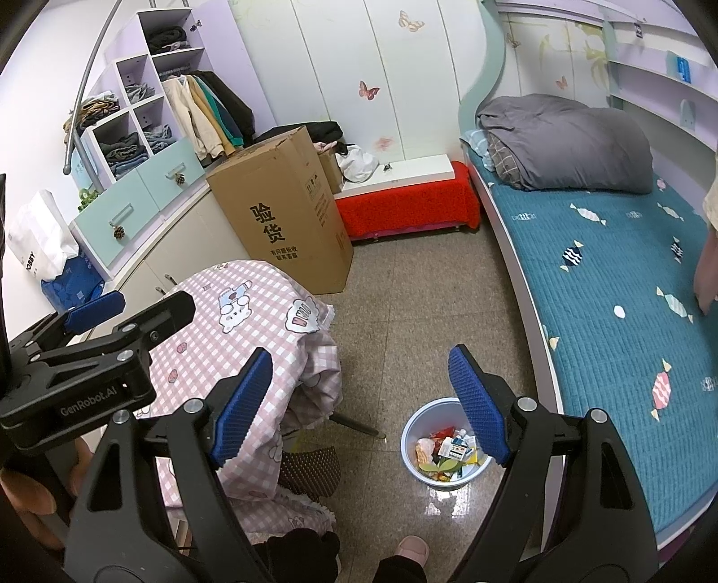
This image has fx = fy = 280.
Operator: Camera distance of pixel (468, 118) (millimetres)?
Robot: 1357 mm, roughly.
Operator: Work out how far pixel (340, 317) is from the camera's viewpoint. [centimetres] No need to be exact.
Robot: 136 cm, roughly.
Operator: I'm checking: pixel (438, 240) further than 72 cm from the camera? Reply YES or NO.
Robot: YES.
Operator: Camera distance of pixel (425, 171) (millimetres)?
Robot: It's about 1416 mm away.
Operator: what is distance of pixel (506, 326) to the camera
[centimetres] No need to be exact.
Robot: About 104 cm from the camera.
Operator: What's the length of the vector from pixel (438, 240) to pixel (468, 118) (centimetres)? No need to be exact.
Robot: Close to 78 cm.
